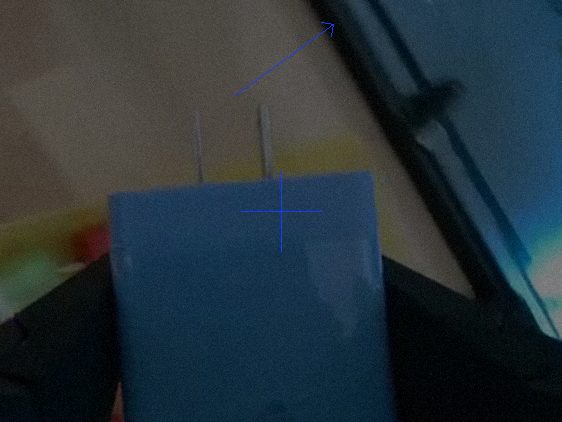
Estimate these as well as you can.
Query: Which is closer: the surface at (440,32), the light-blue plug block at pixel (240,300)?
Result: The closer one is the light-blue plug block at pixel (240,300).
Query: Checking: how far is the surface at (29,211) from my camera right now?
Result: That's 0.261 m.
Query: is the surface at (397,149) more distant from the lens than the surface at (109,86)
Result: Yep.
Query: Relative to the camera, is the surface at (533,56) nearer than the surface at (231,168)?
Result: Nope.
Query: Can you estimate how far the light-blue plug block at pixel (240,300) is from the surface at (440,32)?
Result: Estimated: 1.500 m.
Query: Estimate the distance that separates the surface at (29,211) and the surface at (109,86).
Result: ~0.090 m
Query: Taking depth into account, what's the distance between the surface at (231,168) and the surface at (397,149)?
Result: Around 0.160 m, point to point.
